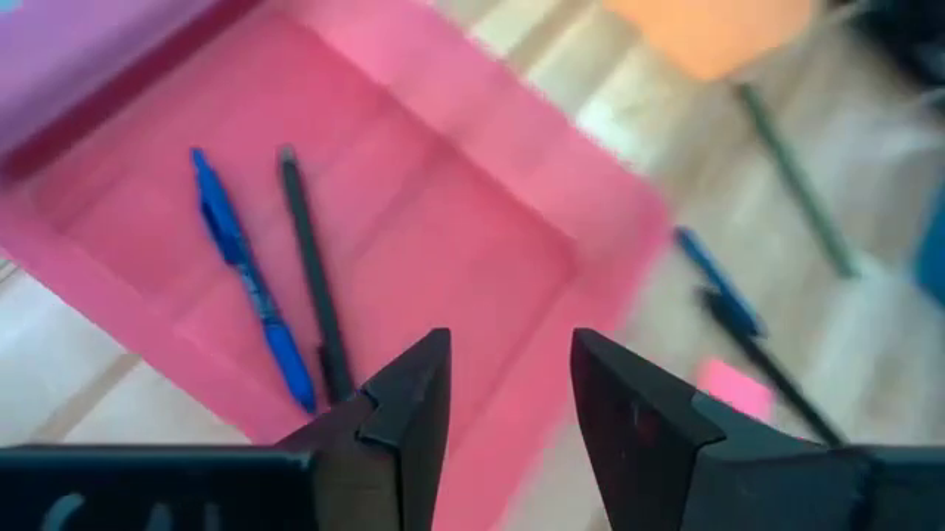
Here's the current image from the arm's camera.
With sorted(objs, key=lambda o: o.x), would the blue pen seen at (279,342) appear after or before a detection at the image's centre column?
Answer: before
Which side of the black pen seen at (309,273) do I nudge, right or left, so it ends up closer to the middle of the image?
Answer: left
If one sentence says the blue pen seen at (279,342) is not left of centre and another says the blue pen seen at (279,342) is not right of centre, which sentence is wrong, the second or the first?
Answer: the first
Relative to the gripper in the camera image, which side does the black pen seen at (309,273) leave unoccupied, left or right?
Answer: right
